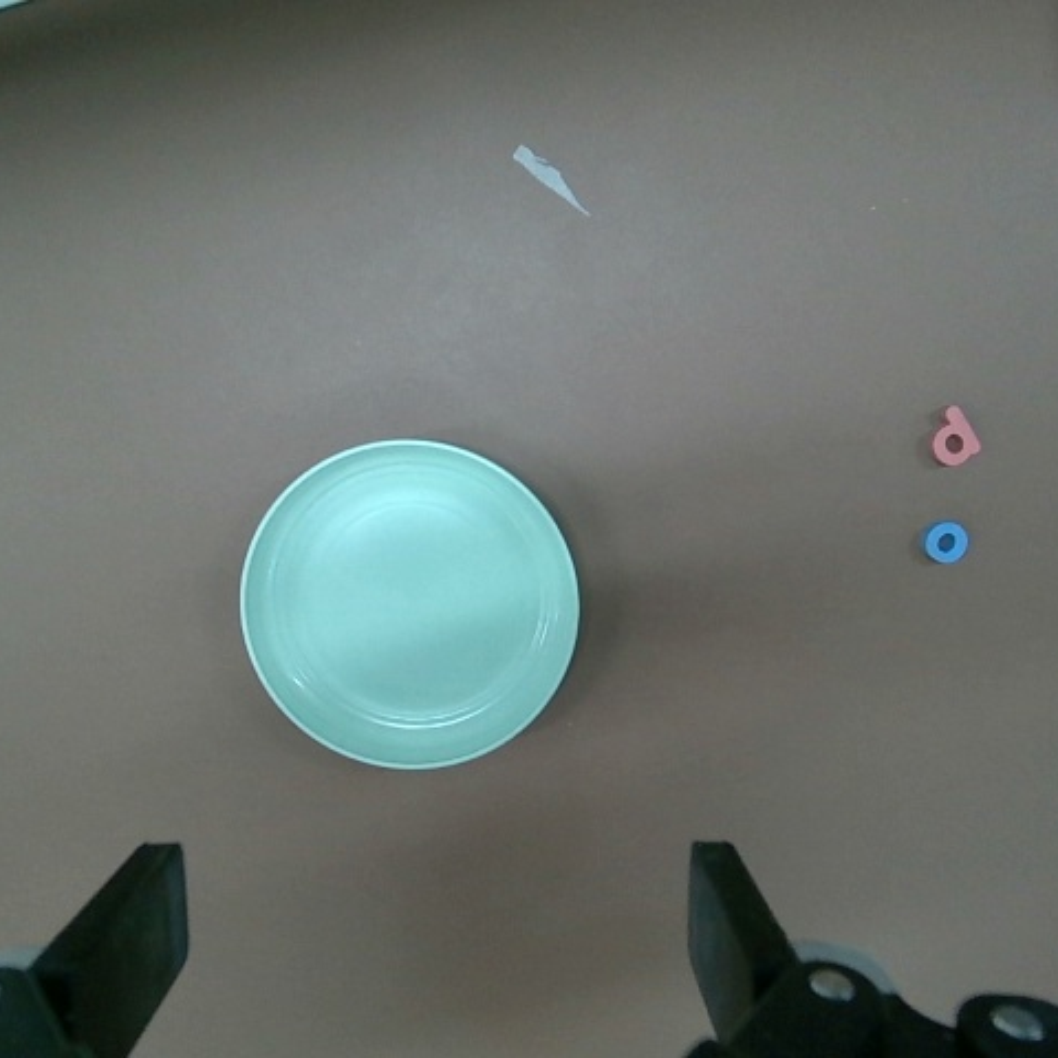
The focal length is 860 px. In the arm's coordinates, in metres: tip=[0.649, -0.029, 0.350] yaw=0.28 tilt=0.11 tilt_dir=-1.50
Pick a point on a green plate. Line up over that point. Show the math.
Green plate: at (411, 596)
Going straight down, the gripper lands at: (490, 526)
Gap right in the picture ≈ -0.049 m
Gap up in the picture ≈ -0.042 m
Picture right, in the arm's axes = (cos(yaw), sin(yaw)) = (cos(0.28), sin(0.28)) = (0.961, 0.276)
Picture up, in the arm's axes = (-sin(yaw), cos(yaw)) = (-0.276, 0.961)
Move = gap right × picture right + gap up × picture up = -0.049 × (0.961, 0.276) + (-0.042) × (-0.276, 0.961) = (-0.035, -0.054) m
Target = tip + move = (0.649, -0.029) + (-0.035, -0.054) = (0.614, -0.083) m
Length of the move = √((-0.035)² + (-0.054)²) = 0.064 m
Lined up to begin with (within 0.02 m)? 0.064 ≥ 0.02, so no
